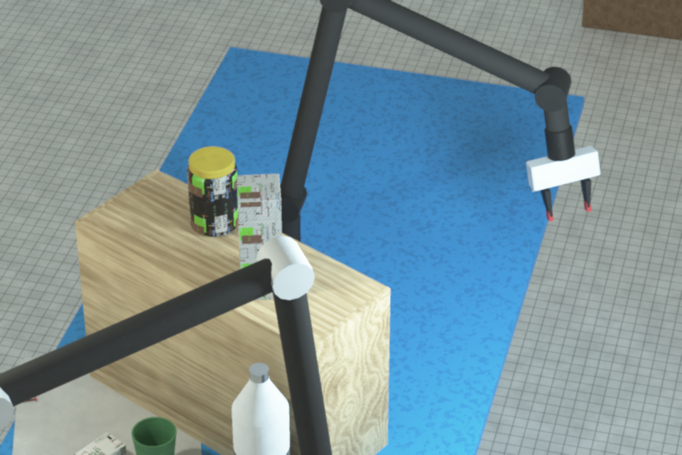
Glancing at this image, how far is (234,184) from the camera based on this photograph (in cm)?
334.1

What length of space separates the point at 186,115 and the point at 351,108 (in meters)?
1.396

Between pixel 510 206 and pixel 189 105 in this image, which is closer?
pixel 510 206

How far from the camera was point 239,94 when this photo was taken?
432.9cm

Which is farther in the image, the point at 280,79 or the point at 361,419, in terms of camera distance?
the point at 280,79

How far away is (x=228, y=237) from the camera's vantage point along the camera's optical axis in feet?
11.093

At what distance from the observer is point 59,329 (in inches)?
192.42

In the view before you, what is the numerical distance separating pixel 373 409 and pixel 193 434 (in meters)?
0.319

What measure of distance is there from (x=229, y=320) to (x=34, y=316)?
176.2 centimetres

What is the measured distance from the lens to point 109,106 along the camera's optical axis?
18.524ft

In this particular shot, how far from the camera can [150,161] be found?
5439 mm

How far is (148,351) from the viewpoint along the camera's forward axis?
345.1 centimetres

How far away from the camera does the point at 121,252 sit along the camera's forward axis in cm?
336.5

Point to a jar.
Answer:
[212, 191]

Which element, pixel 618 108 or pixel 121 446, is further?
pixel 618 108

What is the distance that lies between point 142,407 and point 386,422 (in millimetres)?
428

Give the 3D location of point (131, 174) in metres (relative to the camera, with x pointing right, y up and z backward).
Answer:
(-0.545, 0.137, -5.390)

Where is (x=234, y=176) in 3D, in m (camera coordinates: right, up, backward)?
(-0.171, 0.082, -3.333)
